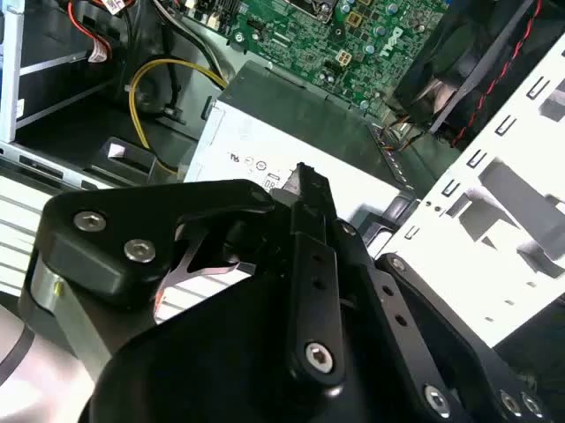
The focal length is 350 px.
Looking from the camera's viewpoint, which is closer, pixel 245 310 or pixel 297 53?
pixel 245 310

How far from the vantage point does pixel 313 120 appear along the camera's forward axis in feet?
0.868

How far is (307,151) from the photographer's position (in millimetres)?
215

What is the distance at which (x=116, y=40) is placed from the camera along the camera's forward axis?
31.9 cm

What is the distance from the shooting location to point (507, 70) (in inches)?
7.10

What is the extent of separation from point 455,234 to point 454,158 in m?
0.237

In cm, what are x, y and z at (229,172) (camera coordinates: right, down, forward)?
(-3.3, -2.3, 22.5)

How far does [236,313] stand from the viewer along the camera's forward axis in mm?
77

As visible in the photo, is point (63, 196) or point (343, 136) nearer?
point (63, 196)

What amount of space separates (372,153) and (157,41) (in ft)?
0.742

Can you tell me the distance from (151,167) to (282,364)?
0.192m

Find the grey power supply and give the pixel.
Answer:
(301, 110)

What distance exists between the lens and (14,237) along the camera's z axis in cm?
24.7

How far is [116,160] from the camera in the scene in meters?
0.227

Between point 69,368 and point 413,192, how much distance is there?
427 mm

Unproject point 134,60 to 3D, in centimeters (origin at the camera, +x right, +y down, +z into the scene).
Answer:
(-14.1, -14.3, 33.4)

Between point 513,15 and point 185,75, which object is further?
point 185,75

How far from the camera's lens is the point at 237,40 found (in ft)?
1.027
